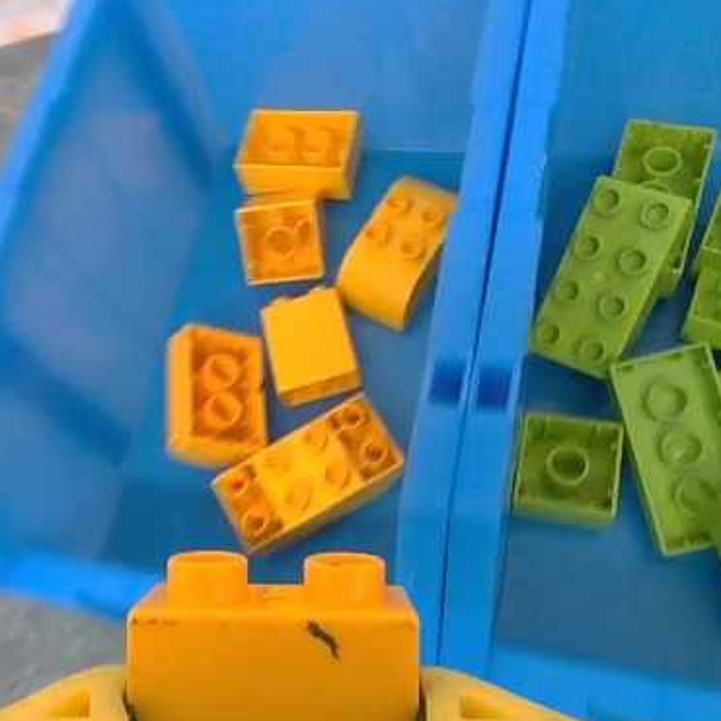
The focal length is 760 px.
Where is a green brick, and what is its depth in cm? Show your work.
Pixel: (601, 299)
Edges: (569, 367), (648, 189)
Size in the image = sqrt((648 - 569)**2 + (367 - 189)**2) = 195 px
Physical size ~ 6.4 cm
Distance = focal length * physical size / size in the image = 760 * 6.4 / 195 = 24.9 cm
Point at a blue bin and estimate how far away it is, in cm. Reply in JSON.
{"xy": [636, 640], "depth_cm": 24.6}
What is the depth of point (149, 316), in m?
0.311
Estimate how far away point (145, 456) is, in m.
0.310
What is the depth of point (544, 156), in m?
0.194
